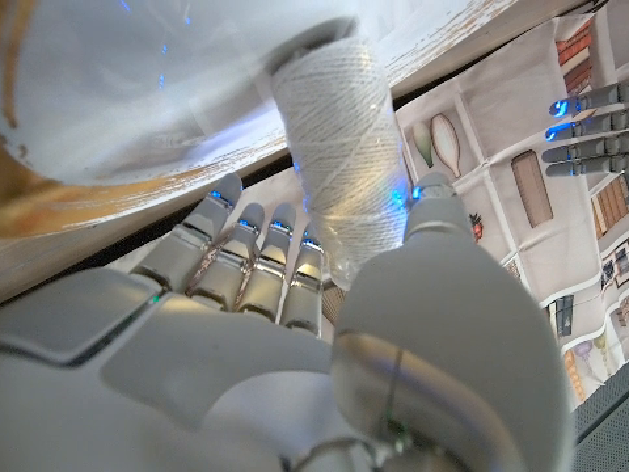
(1) Depth reading at the point at (596, 144)? I need it in centimeters. Roughly is fine.
Solution: 31
(2) How far is the point at (139, 47) located from the point at (130, 167)? I need it in centimeters. Roughly is fine.
Solution: 8
(3) Estimate depth: the point at (603, 20). I need it in centimeters. Roughly is fine.
Solution: 67
(4) How far away does the point at (570, 296) sit from the point where this was shot? I need it in centimeters. Roughly is fine.
Solution: 73
